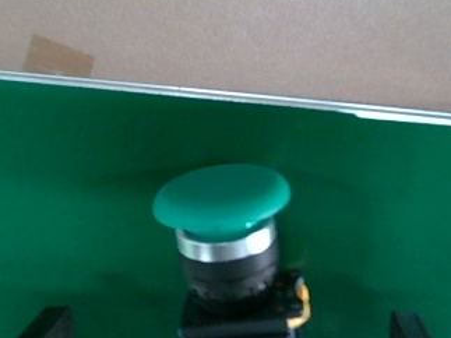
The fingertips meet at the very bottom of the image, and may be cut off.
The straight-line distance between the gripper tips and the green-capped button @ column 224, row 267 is 2.4 cm.
